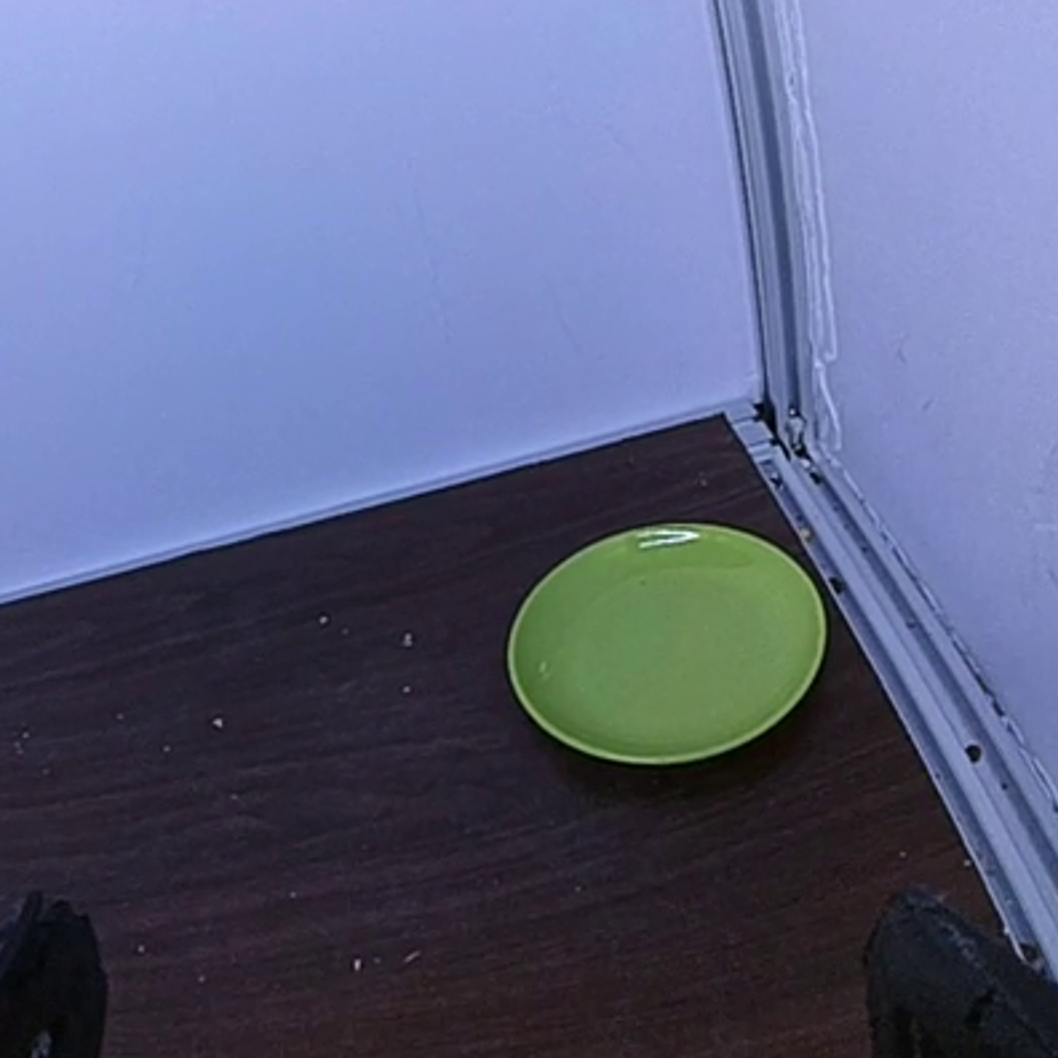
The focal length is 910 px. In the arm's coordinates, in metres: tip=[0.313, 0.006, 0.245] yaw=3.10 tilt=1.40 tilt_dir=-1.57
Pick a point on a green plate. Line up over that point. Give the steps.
Green plate: pixel (674, 639)
Going straight down, the gripper lands: below the image
Gap right in the image ≈ 0.043 m
Gap up in the image ≈ 0.256 m
Image right, in the arm's axes = (cos(yaw), sin(yaw)) = (cos(3.10), sin(3.10)) = (-0.999, 0.042)
Image up, in the arm's axes = (-sin(yaw), cos(yaw)) = (-0.042, -0.999)
Move = gap right * image right + gap up * image up = 0.043 * (-0.999, 0.042) + 0.256 * (-0.042, -0.999) = (-0.054, -0.254) m
Target = tip + move = (0.313, 0.006) + (-0.054, -0.254) = (0.259, -0.248) m
Length of the move = sqrt((-0.054)^2 + (-0.254)^2) = 0.260 m
Lined up before moving (within 0.02 m)? 0.260 >= 0.02, so no
